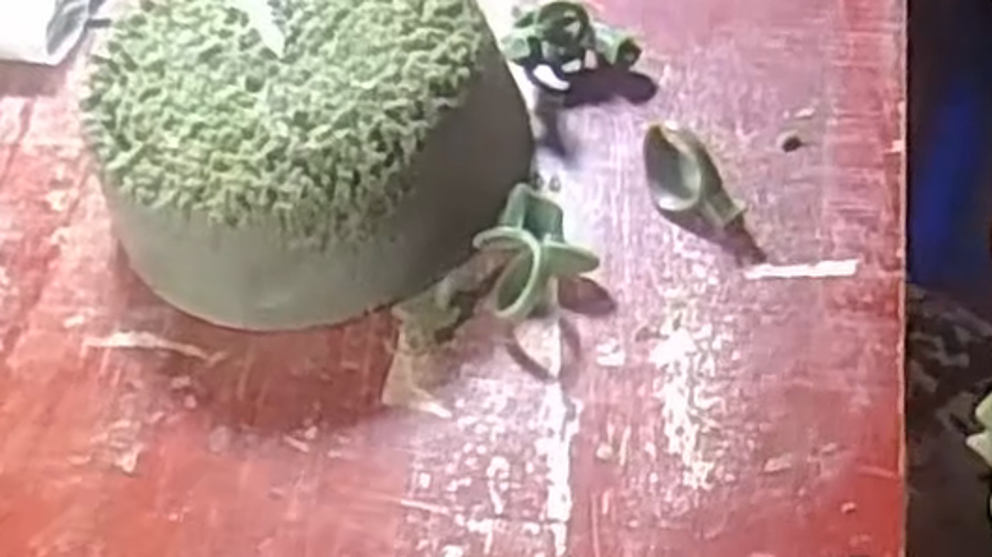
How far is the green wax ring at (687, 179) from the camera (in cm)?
31.8
